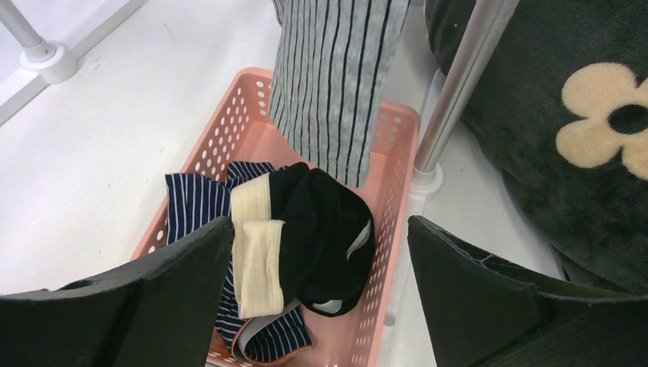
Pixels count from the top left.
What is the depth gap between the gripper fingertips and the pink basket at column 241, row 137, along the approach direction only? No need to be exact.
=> 22 cm
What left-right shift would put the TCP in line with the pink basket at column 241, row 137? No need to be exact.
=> left: 10 cm
